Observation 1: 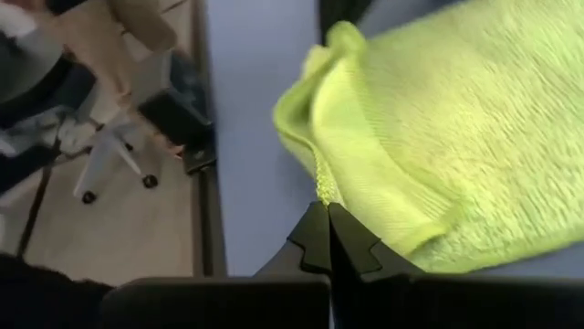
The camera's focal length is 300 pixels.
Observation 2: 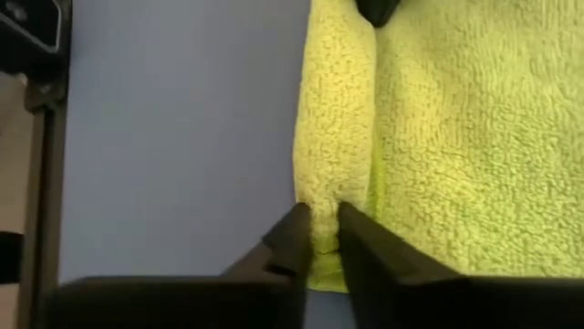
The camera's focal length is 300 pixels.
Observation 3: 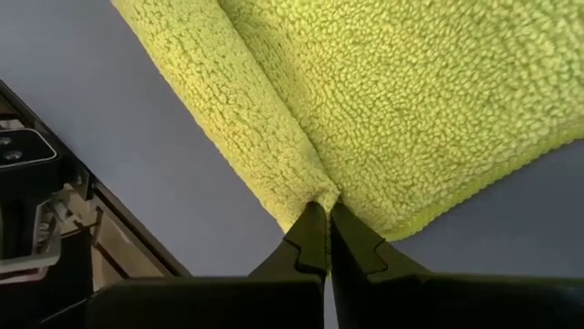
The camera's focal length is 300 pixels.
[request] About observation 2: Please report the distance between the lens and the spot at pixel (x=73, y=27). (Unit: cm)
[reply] 17.7
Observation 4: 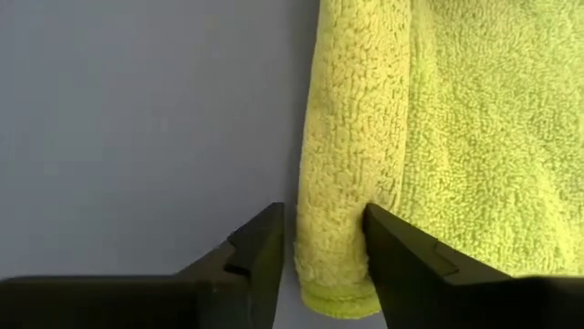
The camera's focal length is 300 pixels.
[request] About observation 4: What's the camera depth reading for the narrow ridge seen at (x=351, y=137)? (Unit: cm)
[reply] 9.9
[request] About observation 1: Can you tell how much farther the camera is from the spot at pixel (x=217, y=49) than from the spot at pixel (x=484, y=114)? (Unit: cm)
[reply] 14.1
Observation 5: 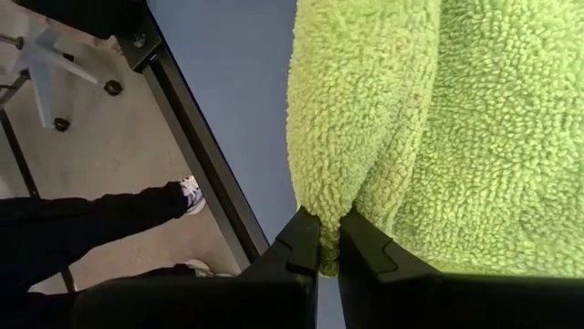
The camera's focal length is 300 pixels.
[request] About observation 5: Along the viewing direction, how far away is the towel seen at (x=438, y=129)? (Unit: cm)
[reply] 10.4
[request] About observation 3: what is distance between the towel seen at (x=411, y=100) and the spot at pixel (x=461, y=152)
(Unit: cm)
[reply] 2.2
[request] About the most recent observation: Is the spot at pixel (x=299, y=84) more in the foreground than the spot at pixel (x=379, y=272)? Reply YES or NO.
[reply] NO
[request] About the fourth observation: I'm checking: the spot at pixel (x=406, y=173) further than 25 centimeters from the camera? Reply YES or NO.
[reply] NO
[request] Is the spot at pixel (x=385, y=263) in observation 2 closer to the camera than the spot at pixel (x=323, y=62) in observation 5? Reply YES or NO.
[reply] YES
